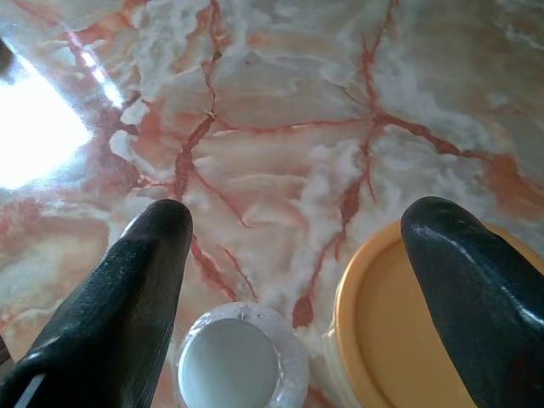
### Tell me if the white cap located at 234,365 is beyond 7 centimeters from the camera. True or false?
True

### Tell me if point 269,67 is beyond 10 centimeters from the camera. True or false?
True

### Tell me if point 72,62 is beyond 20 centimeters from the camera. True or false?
True

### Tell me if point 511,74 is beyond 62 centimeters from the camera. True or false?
False

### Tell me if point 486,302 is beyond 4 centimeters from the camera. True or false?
True

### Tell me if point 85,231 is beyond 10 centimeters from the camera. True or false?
True

